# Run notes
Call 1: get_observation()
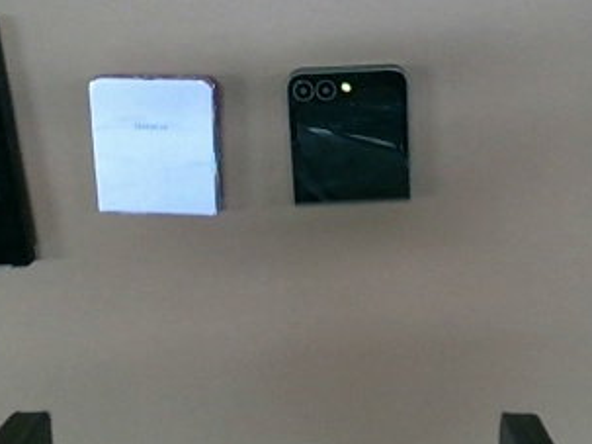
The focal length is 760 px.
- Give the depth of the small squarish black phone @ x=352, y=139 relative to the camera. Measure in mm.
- 456 millimetres
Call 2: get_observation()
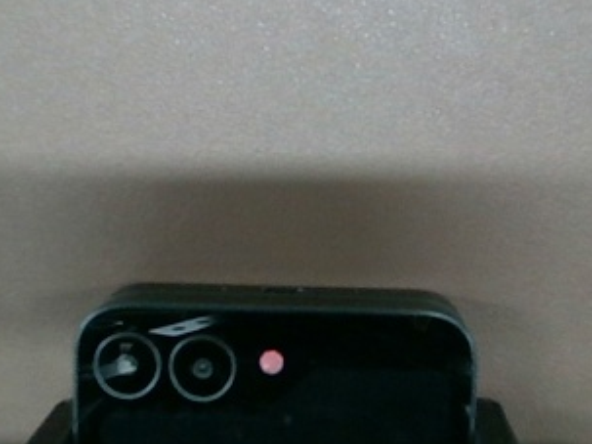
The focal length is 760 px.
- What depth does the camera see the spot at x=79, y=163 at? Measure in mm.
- 144 millimetres
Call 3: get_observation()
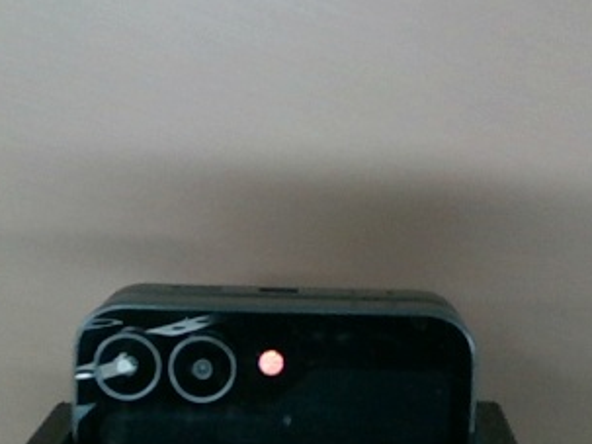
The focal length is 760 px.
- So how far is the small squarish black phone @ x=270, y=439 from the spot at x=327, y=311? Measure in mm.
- 24 millimetres
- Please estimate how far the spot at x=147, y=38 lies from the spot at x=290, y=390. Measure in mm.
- 112 millimetres
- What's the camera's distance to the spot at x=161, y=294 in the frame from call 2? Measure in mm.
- 138 millimetres
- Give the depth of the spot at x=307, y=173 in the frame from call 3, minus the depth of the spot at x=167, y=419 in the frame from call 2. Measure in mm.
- 77 millimetres
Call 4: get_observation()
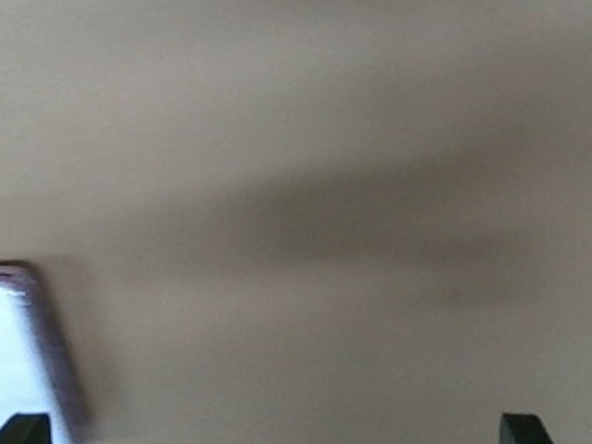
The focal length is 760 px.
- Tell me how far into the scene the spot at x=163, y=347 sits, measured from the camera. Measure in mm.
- 294 millimetres
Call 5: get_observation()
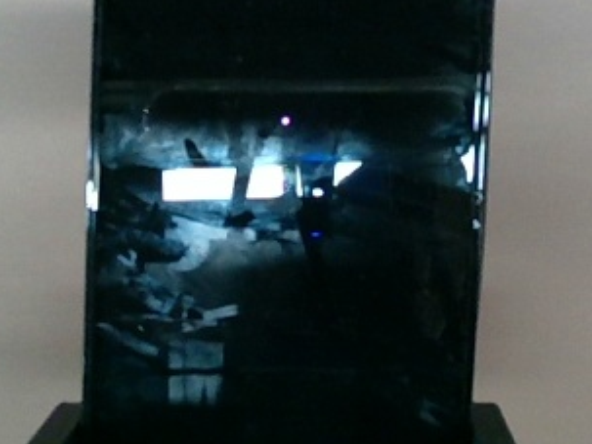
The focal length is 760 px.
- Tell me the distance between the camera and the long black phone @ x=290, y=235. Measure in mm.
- 130 millimetres
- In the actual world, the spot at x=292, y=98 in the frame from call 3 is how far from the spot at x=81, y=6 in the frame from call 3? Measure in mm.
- 63 millimetres
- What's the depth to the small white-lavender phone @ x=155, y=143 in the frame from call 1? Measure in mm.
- 456 millimetres
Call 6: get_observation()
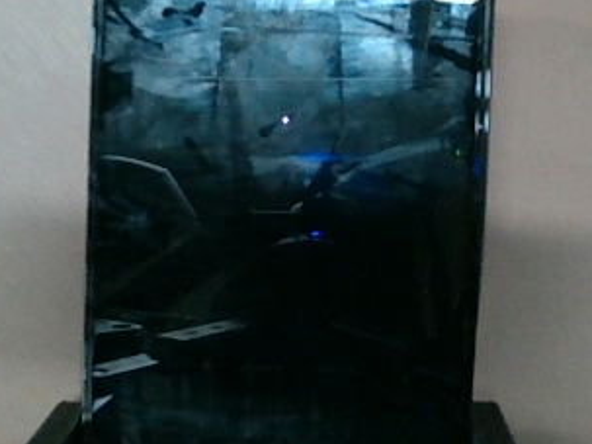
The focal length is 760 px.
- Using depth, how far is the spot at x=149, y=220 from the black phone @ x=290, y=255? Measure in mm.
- 25 millimetres
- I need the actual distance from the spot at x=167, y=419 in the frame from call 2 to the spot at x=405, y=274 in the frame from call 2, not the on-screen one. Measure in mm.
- 50 millimetres
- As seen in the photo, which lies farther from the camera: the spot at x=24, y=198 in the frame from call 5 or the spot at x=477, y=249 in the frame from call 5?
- the spot at x=24, y=198 in the frame from call 5
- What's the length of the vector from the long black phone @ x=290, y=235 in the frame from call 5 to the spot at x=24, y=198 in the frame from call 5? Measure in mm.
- 115 millimetres
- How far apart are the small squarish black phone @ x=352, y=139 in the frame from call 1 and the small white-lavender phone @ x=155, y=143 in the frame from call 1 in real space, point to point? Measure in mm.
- 119 millimetres
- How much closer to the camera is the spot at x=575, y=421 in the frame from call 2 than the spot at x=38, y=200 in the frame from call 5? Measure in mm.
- 68 millimetres
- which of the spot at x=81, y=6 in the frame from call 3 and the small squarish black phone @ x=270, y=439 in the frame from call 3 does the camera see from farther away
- the spot at x=81, y=6 in the frame from call 3
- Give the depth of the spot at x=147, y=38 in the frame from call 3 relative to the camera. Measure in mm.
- 205 millimetres
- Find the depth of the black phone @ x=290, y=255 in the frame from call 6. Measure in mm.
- 128 millimetres
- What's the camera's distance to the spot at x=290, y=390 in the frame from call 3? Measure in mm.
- 137 millimetres
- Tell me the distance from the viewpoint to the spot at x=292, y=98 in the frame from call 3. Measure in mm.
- 208 millimetres
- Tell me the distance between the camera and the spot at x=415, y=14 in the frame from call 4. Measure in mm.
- 222 millimetres
